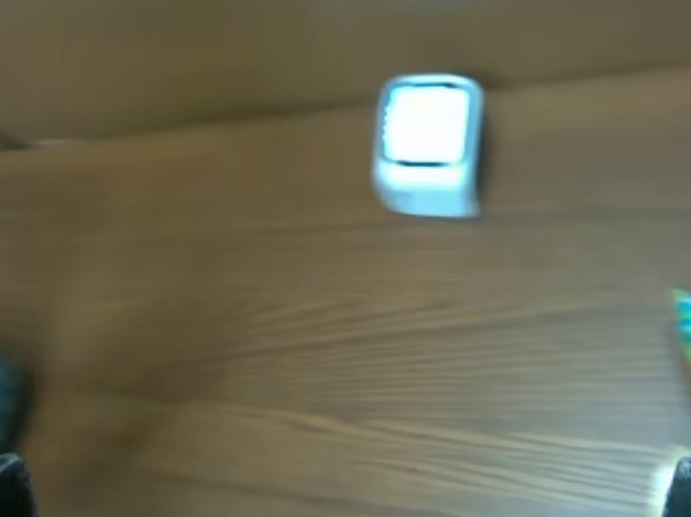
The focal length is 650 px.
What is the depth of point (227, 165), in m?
0.845
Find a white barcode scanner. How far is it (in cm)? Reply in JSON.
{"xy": [429, 103], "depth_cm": 64.4}
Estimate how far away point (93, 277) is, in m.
0.851
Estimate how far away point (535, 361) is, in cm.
57.7
